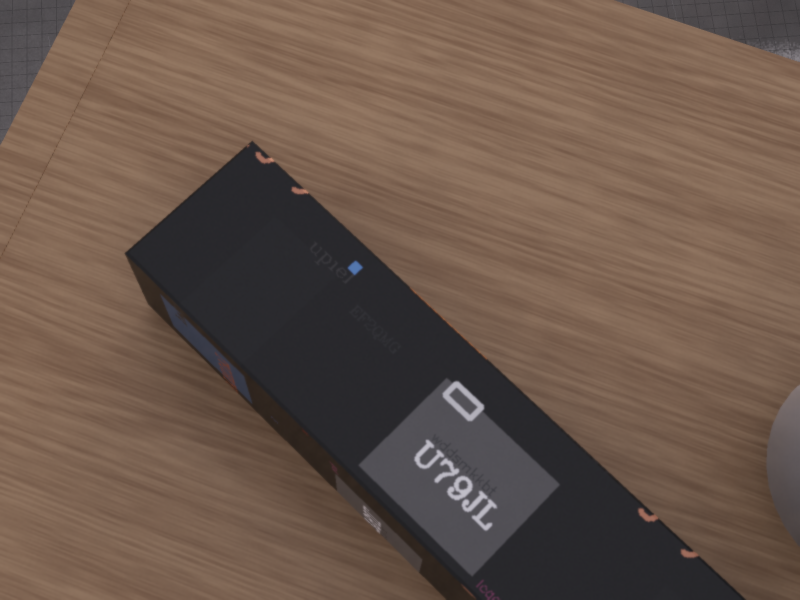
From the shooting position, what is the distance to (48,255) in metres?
0.39

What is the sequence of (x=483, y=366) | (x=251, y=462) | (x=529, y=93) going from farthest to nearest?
(x=529, y=93)
(x=251, y=462)
(x=483, y=366)

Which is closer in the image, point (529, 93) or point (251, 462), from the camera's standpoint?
point (251, 462)

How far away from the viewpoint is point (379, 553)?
365mm

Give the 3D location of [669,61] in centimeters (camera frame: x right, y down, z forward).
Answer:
(8.1, -7.1, 41.5)

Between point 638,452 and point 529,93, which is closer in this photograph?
point 638,452

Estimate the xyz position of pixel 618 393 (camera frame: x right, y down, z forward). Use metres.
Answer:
(0.060, 0.026, 0.381)

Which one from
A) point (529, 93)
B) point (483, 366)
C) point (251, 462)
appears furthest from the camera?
point (529, 93)

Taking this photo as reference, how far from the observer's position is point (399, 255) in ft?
1.29

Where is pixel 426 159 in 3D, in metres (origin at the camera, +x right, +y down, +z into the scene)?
(0.008, -0.041, 0.403)

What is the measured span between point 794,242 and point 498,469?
0.12m

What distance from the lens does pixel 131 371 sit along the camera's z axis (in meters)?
0.38

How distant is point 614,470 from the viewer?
1.228 ft

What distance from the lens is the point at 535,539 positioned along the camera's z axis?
32.6 centimetres

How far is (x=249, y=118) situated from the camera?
0.41 metres

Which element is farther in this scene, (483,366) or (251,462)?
(251,462)

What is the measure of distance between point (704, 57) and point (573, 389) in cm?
11.2

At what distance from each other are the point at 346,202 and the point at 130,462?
0.311ft

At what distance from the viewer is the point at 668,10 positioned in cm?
98.4

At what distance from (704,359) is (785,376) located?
0.074ft

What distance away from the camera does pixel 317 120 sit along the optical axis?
0.41 meters

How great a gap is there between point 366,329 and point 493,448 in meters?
0.04

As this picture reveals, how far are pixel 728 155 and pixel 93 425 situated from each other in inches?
7.74
